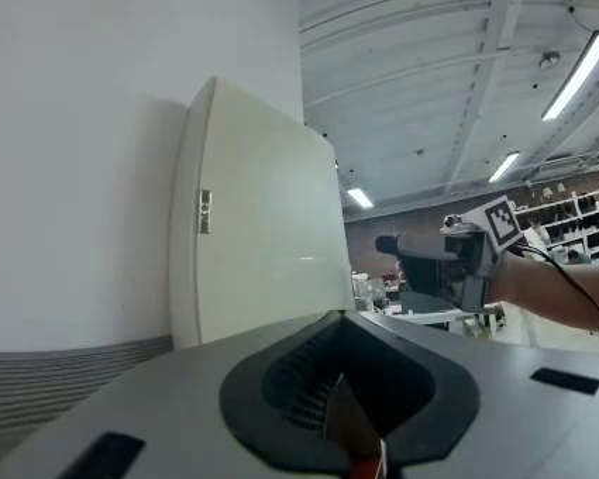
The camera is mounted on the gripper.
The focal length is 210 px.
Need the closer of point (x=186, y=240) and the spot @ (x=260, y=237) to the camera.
point (x=186, y=240)
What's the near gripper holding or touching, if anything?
It isn't clearly holding anything; a dark pointed piece with some red at its base is visible at the bottom edge.
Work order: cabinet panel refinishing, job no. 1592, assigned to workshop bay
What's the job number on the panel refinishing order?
1592
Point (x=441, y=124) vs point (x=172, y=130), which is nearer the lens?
point (x=172, y=130)
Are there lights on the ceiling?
Yes, several are lit.
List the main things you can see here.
Pale door or panel, white wall, ceiling lights, an arm, a device with a black-and-white marker, shelves, dark gripper parts
